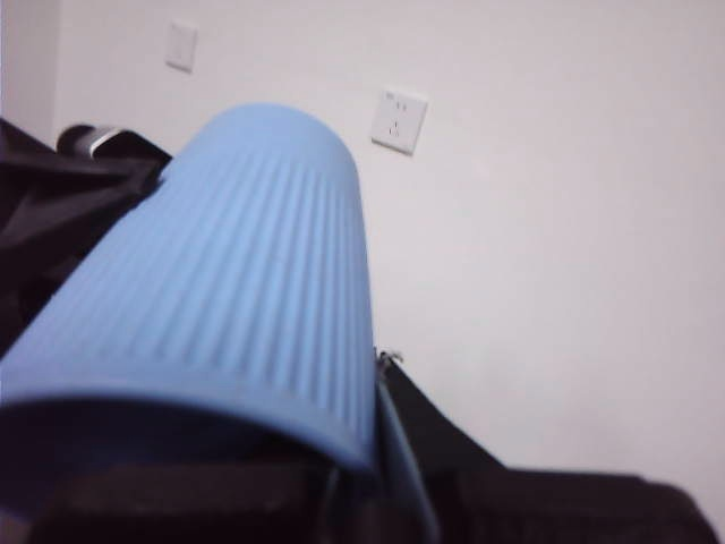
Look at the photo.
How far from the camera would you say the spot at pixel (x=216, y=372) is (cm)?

Approximately 7.7 centimeters

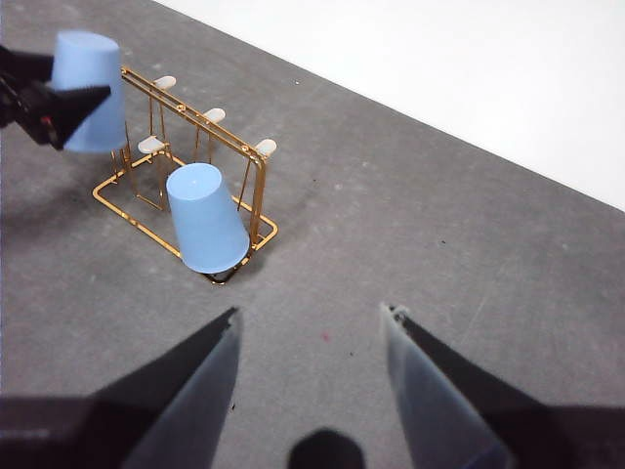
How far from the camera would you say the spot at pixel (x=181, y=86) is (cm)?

Approximately 76.1 centimeters

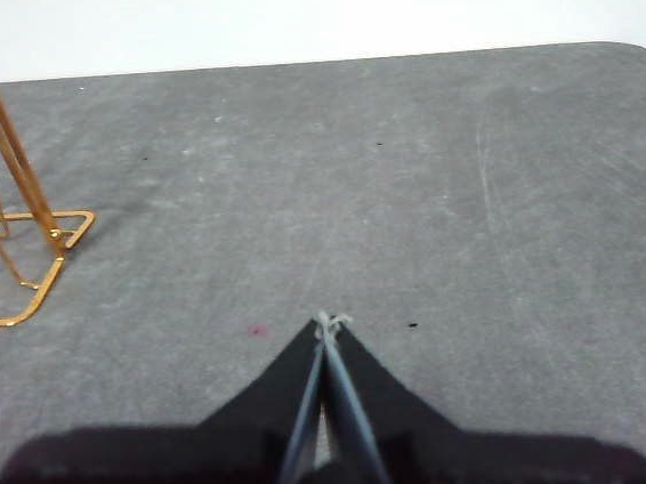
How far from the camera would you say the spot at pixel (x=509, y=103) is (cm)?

Approximately 54.3 centimeters

